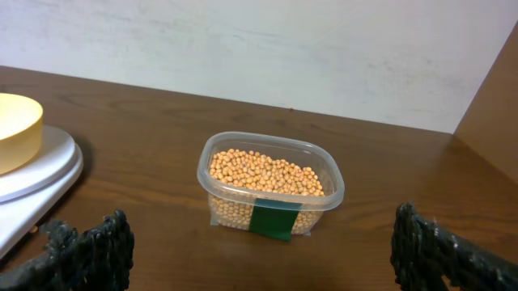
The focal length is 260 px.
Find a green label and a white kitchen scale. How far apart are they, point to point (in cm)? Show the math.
Green label: pixel (272, 221), depth ≈ 27.6 cm
White kitchen scale: pixel (35, 185), depth ≈ 26.3 cm
Difference in the image plane ≈ 24.4 cm
Depth difference = 27.6 − 26.3 = 1.3 cm
Straight-line distance = √(difference in the image plane² + depth difference²) = √(24.4² + 1.3²) = 24.4 cm
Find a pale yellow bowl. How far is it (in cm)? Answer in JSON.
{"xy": [20, 109], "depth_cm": 29.6}
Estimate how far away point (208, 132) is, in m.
0.470
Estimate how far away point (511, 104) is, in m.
0.517
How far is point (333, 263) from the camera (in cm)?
27.8
